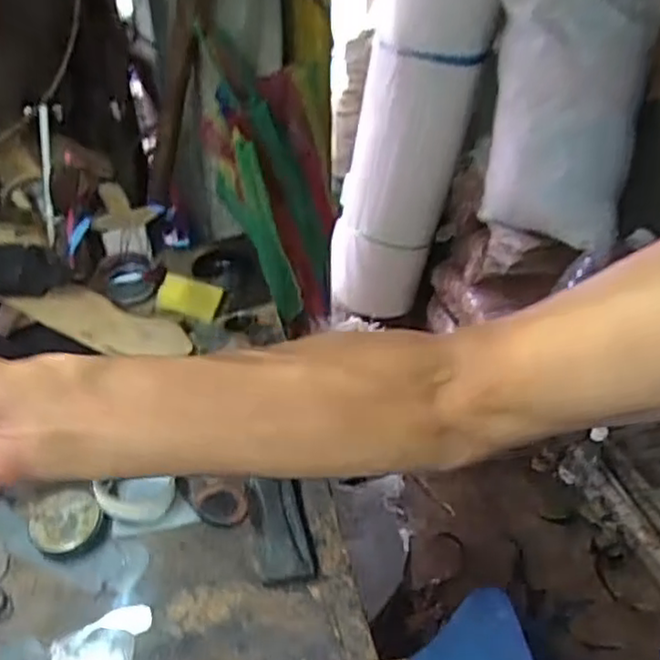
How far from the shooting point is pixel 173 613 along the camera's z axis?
1.883 ft

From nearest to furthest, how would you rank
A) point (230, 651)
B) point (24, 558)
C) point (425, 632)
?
point (230, 651) → point (24, 558) → point (425, 632)

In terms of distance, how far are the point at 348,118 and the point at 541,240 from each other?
92.9 cm

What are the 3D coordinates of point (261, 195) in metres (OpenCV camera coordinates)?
(-0.092, -0.156, 0.899)

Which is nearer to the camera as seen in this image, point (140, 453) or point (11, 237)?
point (140, 453)

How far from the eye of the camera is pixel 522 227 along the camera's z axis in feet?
6.21

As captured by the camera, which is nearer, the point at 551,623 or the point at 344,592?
the point at 344,592

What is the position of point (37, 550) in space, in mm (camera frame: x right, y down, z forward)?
(-293, 217, 606)

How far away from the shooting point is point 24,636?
1.841 ft

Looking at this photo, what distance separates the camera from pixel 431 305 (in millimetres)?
2120

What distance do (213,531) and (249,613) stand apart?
0.338 feet

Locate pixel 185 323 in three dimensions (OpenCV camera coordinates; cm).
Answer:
(-20.1, -0.2, 92.2)

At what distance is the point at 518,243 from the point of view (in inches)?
72.56

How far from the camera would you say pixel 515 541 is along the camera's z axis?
1.55 m

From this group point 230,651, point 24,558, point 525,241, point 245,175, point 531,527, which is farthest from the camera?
point 525,241

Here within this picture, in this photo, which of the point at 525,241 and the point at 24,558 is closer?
the point at 24,558

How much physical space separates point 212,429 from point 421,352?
121 mm

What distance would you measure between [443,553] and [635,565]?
46.2cm

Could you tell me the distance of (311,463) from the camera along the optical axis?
1.173ft

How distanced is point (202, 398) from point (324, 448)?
72 millimetres

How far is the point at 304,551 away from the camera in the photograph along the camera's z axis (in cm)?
60.9

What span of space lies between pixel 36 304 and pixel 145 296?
150 millimetres

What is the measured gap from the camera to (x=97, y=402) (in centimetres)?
30.5
